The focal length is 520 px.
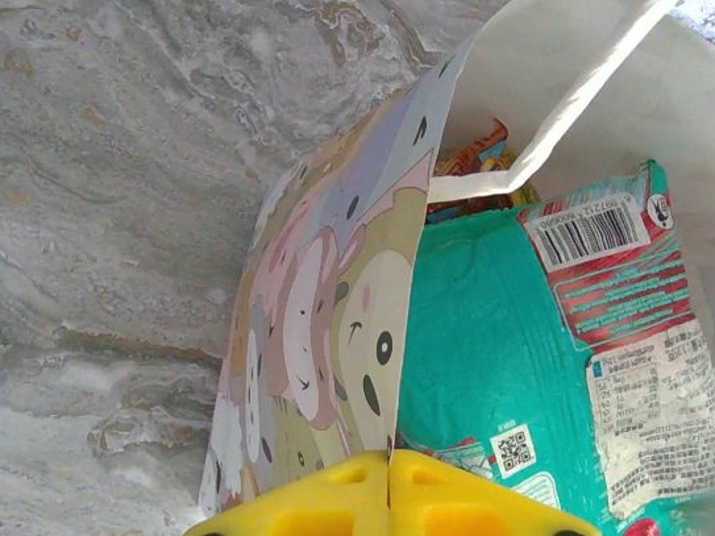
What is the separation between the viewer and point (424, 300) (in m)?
0.155

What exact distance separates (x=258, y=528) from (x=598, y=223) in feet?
0.445

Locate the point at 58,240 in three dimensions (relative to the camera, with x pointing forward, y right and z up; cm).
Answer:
(29.5, -16.7, 1.5)

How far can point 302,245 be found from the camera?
6.99 inches

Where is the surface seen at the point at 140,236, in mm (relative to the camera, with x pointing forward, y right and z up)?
(313, -129, 19)

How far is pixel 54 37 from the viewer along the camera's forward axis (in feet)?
0.988

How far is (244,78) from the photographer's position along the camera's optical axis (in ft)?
1.140

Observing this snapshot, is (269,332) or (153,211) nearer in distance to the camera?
(269,332)

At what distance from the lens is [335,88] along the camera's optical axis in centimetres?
37.6

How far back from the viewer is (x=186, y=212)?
32.5 cm

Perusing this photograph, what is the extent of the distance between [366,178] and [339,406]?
58 mm

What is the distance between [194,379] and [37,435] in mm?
86

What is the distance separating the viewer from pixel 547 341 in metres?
0.146

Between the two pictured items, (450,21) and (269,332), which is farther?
(450,21)

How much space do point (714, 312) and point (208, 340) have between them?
269mm

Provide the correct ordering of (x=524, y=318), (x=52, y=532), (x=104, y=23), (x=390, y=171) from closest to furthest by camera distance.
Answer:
(x=390, y=171) < (x=524, y=318) < (x=52, y=532) < (x=104, y=23)

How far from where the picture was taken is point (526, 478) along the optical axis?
0.141 meters

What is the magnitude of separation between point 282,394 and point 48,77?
250 millimetres

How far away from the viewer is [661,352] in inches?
5.97

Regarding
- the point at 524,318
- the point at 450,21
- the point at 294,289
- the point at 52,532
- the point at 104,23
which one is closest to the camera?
the point at 524,318

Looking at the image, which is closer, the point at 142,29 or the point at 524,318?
the point at 524,318

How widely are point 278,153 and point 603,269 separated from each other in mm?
251

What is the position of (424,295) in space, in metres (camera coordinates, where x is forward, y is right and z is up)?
(0.155, 0.020, -0.008)
